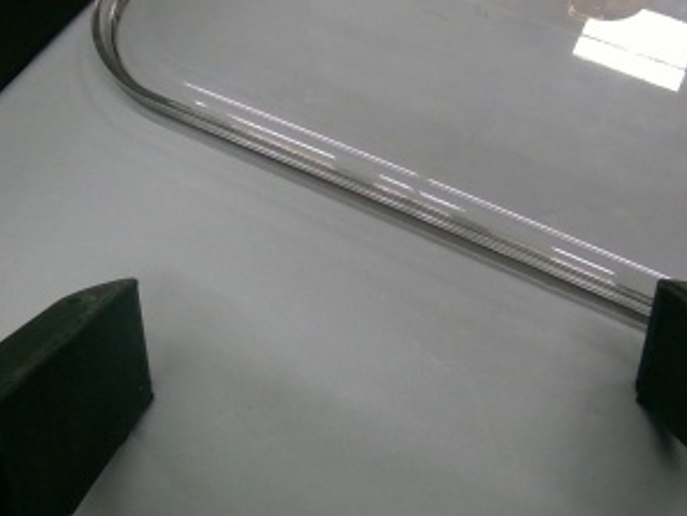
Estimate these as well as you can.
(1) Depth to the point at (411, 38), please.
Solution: About 0.181 meters.
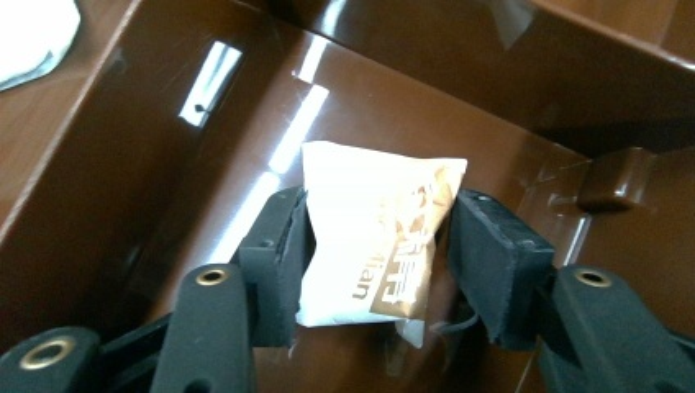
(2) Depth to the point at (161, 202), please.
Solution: About 0.109 meters.
